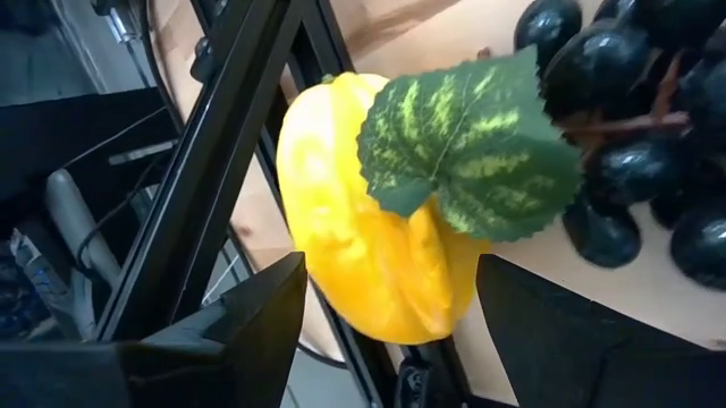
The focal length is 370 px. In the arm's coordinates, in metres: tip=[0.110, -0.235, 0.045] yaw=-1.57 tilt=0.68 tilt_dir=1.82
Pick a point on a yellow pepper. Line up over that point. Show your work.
Yellow pepper: pixel (369, 227)
Where the gripper would land: (399, 270)
Error right in the image ≈ -0.010 m
Error up in the image ≈ 0.012 m
Image right, in the arm's axes = (cos(yaw), sin(yaw)) = (cos(-1.57), sin(-1.57)) = (0.001, -1.000)
Image up, in the arm's axes = (-sin(yaw), cos(yaw)) = (1.000, 0.001)
Move = error right * image right + error up * image up = -0.010 * (0.001, -1.000) + 0.012 * (1.000, 0.001) = (0.012, 0.010) m
Goal = tip + move = (0.110, -0.235) + (0.012, 0.010) = (0.122, -0.225) m
Distance to move = sqrt(0.012^2 + 0.010^2) = 0.016 m
Lined up already (within 0.02 m)? 0.016 < 0.02, so yes
